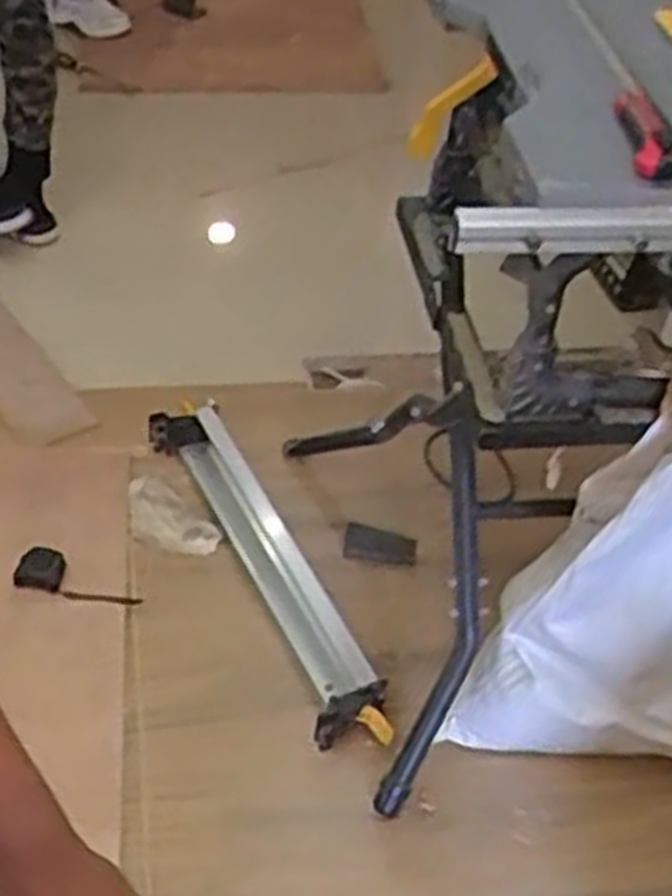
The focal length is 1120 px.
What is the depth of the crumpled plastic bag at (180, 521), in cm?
183.2
